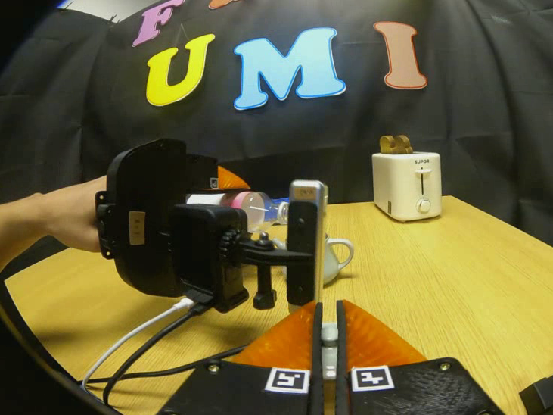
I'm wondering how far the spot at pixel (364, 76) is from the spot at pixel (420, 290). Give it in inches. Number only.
26.7

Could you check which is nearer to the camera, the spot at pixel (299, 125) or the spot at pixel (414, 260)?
spot at pixel (414, 260)

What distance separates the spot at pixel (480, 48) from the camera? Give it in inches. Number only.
16.9

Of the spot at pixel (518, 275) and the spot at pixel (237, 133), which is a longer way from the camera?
spot at pixel (237, 133)

